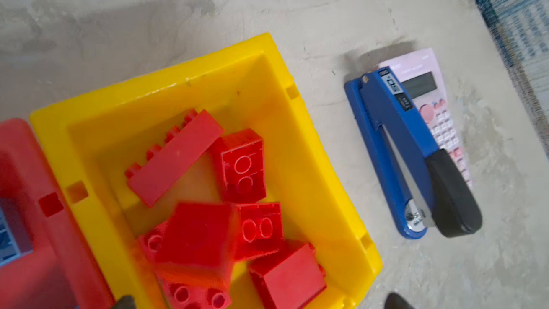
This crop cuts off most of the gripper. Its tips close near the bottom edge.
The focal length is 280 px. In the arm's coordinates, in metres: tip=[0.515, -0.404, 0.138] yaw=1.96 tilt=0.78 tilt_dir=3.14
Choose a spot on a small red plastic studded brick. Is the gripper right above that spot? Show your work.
Small red plastic studded brick: at (198, 305)
Spot straight below the gripper: (219, 277)
Gap right in the picture ≈ -0.004 m
Gap up in the picture ≈ -0.020 m
Picture right, in the arm's axes = (cos(yaw), sin(yaw)) = (cos(1.96), sin(1.96)) = (-0.379, 0.925)
Picture up, in the arm's axes = (-sin(yaw), cos(yaw)) = (-0.925, -0.379)
Move = gap right × picture right + gap up × picture up = -0.004 × (-0.379, 0.925) + (-0.020) × (-0.925, -0.379) = (0.020, 0.004) m
New position = tip + move = (0.515, -0.404) + (0.020, 0.004) = (0.535, -0.400) m
Distance to move = √(0.020² + 0.004²) = 0.02040 m
Lined up (within 0.02 m)? 0.02040 ≥ 0.02, so no
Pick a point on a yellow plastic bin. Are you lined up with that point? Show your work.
Yellow plastic bin: at (97, 131)
Spot straight below the gripper: (219, 277)
Gap right in the picture ≈ -0.061 m
Gap up in the picture ≈ 0.065 m
Picture right, in the arm's axes = (cos(yaw), sin(yaw)) = (cos(1.96), sin(1.96)) = (-0.379, 0.925)
Picture up, in the arm's axes = (-sin(yaw), cos(yaw)) = (-0.925, -0.379)
Move = gap right × picture right + gap up × picture up = -0.061 × (-0.379, 0.925) + 0.065 × (-0.925, -0.379) = (-0.037, -0.081) m
New position = tip + move = (0.515, -0.404) + (-0.037, -0.081) = (0.478, -0.485) m
Distance to move = √((-0.037)² + (-0.081)²) = 0.089 m
Lined up (within 0.02 m)? 0.089 ≥ 0.02, so no
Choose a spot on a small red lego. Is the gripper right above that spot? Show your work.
Small red lego: at (287, 275)
Spot straight below the gripper: (219, 277)
Gap right in the picture ≈ 0.052 m
Gap up in the picture ≈ -0.006 m
Picture right, in the arm's axes = (cos(yaw), sin(yaw)) = (cos(1.96), sin(1.96)) = (-0.379, 0.925)
Picture up, in the arm's axes = (-sin(yaw), cos(yaw)) = (-0.925, -0.379)
Move = gap right × picture right + gap up × picture up = 0.052 × (-0.379, 0.925) + (-0.006) × (-0.925, -0.379) = (-0.014, 0.050) m
New position = tip + move = (0.515, -0.404) + (-0.014, 0.050) = (0.501, -0.354) m
Distance to move = √((-0.014)² + 0.050²) = 0.052 m
Lined up (within 0.02 m)? 0.052 ≥ 0.02, so no
